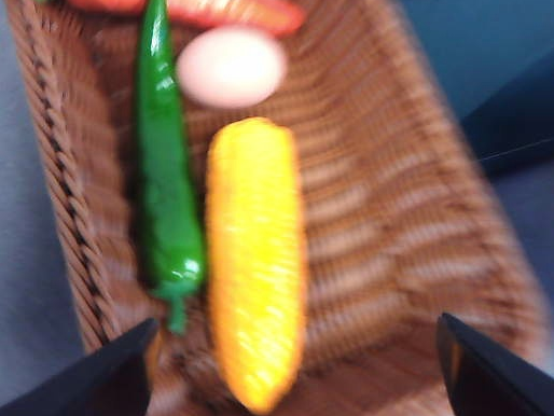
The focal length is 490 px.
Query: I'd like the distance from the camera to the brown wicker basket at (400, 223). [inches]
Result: 11.1
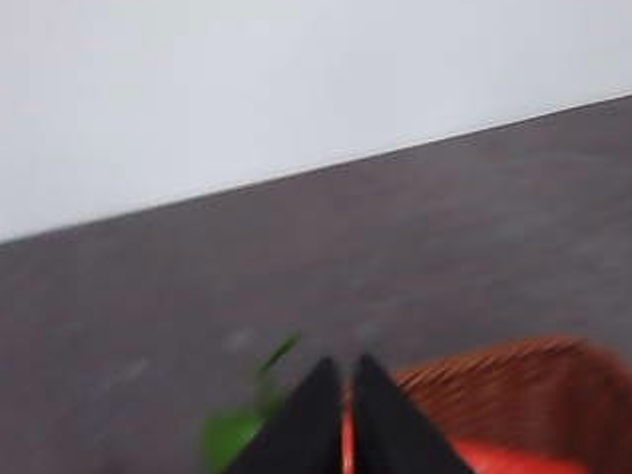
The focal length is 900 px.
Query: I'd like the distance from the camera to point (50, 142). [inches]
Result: 28.8
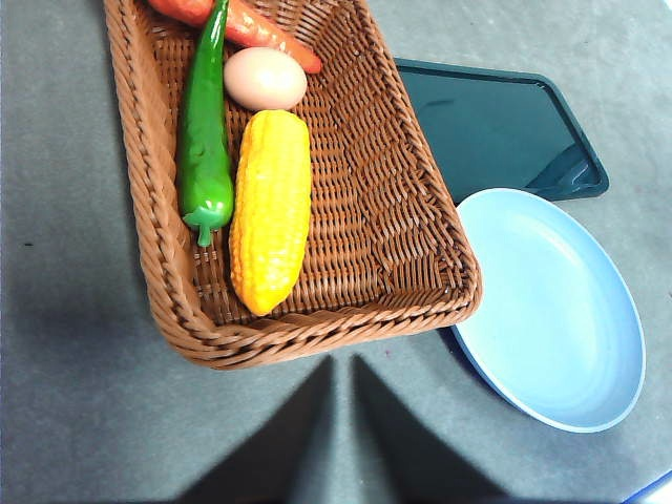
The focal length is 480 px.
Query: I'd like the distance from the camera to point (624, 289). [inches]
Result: 16.8
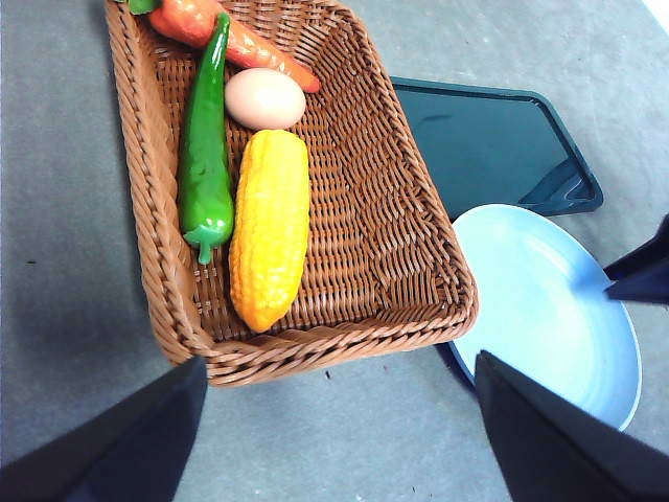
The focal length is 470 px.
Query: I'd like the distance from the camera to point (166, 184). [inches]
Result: 10.7
